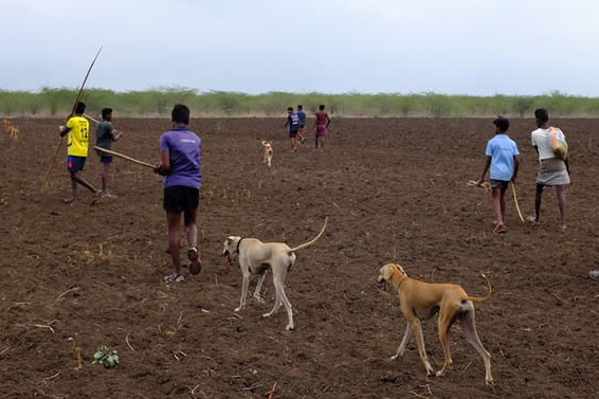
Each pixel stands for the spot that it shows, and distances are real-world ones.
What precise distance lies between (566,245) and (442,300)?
5768mm

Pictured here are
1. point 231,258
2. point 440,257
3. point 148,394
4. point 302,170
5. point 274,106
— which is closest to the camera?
point 148,394

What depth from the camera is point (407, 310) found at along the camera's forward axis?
22.4 feet

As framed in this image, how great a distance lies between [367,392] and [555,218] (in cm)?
832

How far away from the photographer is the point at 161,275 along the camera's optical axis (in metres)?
10.3

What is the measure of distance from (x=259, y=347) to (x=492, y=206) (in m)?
8.48

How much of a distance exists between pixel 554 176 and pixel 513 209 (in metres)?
2.68

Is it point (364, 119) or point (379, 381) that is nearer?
point (379, 381)

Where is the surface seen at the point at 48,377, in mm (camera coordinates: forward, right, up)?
(7030, -2108, -1497)

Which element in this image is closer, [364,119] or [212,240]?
[212,240]

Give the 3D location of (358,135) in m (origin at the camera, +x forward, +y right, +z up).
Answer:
(38.36, 2.87, 3.09)

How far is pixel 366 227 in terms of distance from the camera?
13350 millimetres

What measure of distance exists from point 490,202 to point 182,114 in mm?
7882

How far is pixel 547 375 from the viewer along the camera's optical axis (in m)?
6.62

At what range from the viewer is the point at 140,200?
16102mm

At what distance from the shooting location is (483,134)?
38700mm

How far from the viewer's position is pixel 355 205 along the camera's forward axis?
50.8 feet

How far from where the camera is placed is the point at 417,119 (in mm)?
59180

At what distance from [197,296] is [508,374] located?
12.7 ft

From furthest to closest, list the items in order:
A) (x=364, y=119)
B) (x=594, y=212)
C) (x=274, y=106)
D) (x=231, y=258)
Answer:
(x=274, y=106)
(x=364, y=119)
(x=594, y=212)
(x=231, y=258)

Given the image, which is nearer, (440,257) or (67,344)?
(67,344)

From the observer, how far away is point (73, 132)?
1469cm

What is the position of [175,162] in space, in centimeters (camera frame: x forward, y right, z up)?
(962, -147, 45)
